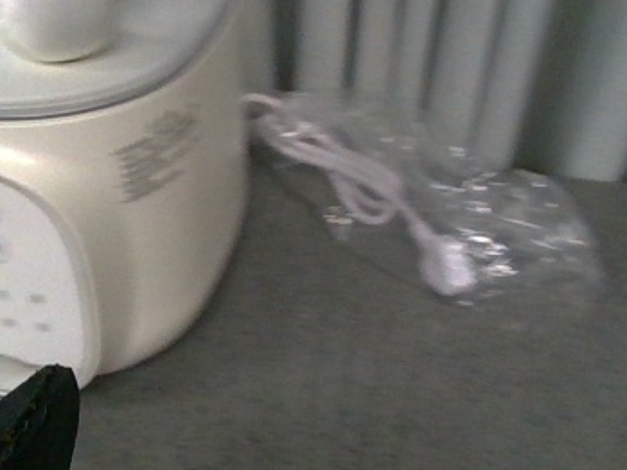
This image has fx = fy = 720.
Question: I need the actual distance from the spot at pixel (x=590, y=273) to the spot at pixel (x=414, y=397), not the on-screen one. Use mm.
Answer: approx 144 mm

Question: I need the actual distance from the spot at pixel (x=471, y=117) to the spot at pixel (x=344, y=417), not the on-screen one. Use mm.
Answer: approx 261 mm

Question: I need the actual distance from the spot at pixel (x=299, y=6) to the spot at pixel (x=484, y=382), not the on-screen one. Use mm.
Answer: approx 283 mm

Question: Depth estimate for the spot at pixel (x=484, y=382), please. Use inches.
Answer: Around 15.2 in.

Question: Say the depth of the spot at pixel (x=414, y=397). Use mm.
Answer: 376 mm, roughly.

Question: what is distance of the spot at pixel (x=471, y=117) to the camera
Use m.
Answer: 0.525 m from the camera.

